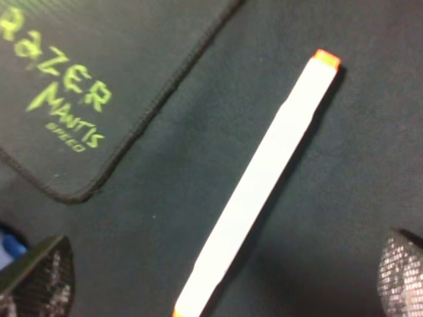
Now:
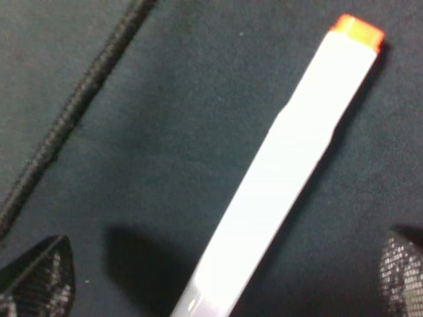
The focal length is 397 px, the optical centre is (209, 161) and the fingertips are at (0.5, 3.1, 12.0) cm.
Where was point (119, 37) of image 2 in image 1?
[191, 59]
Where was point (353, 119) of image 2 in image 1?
[324, 111]
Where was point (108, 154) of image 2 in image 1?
[176, 130]
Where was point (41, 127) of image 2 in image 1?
[138, 112]
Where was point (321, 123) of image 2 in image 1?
[303, 116]
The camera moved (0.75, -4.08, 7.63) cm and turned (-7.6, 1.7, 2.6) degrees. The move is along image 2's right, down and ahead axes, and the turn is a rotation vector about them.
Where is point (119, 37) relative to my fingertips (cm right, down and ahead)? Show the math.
In image 1: (191, 59)
Lens distortion: small
Without the rotation = (191, 59) rotated by (7.6, -1.7, -2.6) degrees = (172, 2)
Shift in x = 172 − 119 = 53 px
Pixels from centre = 172 − 209 = -37 px
Depth = (focal length × move right − pixels from centre × move ahead) ÷ shift = (397 × 0.75 − (-37) × 7.63) ÷ 53 = (297.75 − (-282.31)) ÷ 53 = 580.06 ÷ 53 = 10.9 cm
Right of the camera = (x − centre x) × depth ÷ focal length = (119 − 209) × 10.9 ÷ 397 = -2.5 cm
Down from the camera = (y − centre y) × depth ÷ focal length = (37 − 161) × 10.9 ÷ 397 = -3.4 cm
From the fingertips = (right, down, depth) − fingertips = (-2.5, -3.4, 10.9) − (0.5, 3.1, 12.0) = (-3.0, -6.5, -1.1) cm
Between the fingers? no
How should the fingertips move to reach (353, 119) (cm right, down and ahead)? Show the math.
In image 1: (324, 111)
Lens distortion: small
Without the rotation = (324, 111) rotated by (7.6, -1.7, -2.6) degrees = (311, 52)
Shift in y = 52 − 119 = -67 px
Pixels from centre = 52 − 161 = -109 px
Depth = (focal length × move down − pixels from centre × move ahead) ÷ shift = (397 × (-4.08) − (-109) × 7.63) ÷ (-67) = (-1619.76 − (-831.67)) ÷ (-67) = -788.09 ÷ (-67) = 11.8 cm
Right of the camera = (x − centre x) × depth ÷ focal length = (353 − 209) × 11.8 ÷ 397 = 4.3 cm
Down from the camera = (y − centre y) × depth ÷ focal length = (119 − 161) × 11.8 ÷ 397 = -1.2 cm
From the fingertips = (right, down, depth) − fingertips = (4.3, -1.2, 11.8) − (0.5, 3.1, 12.0) = (3.8, -4.3, -0.2) cm
Between the fingers? no
